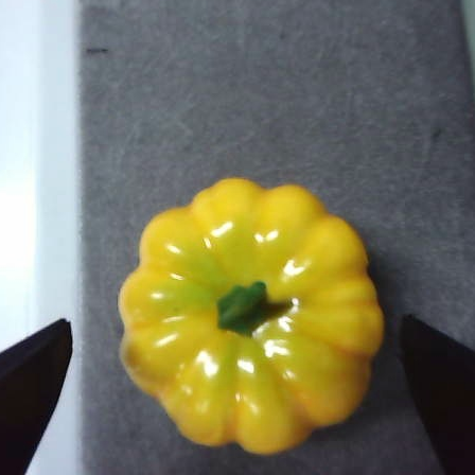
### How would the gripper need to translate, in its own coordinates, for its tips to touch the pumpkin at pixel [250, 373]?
3 mm to the right, 10 mm down and 3 mm back

